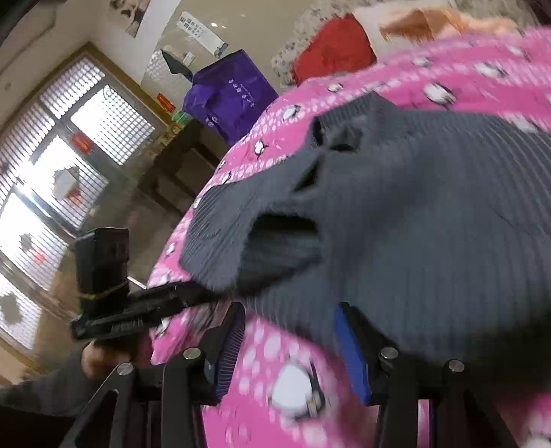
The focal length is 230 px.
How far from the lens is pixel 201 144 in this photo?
2510 mm

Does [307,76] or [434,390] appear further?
[307,76]

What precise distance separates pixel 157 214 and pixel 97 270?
2.579m

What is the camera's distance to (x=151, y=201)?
2.369 meters

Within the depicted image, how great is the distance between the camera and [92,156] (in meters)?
1.889

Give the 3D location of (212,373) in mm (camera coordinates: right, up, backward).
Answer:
(-21, -48, -62)

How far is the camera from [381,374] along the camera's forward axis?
0.057 m

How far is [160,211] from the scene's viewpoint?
96.02 inches

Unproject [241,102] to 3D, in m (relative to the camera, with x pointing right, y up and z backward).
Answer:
(-0.123, 0.430, -0.743)

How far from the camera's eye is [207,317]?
0.254 meters

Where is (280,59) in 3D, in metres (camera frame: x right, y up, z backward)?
(0.017, 0.856, -0.990)

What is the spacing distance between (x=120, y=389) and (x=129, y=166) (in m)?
2.744

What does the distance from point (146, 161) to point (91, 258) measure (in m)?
2.602

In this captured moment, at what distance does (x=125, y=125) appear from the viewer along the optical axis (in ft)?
6.897

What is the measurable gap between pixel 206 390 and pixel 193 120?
2114 mm

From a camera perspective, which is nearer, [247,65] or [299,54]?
[247,65]

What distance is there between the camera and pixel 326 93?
0.407m

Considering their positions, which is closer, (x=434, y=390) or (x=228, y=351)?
(x=434, y=390)

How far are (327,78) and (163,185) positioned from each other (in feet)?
7.764

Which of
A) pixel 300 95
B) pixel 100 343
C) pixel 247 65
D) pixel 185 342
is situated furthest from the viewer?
pixel 247 65

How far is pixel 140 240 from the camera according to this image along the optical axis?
90.89 inches

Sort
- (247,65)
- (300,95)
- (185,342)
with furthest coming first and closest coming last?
1. (247,65)
2. (300,95)
3. (185,342)

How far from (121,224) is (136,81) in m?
1.735
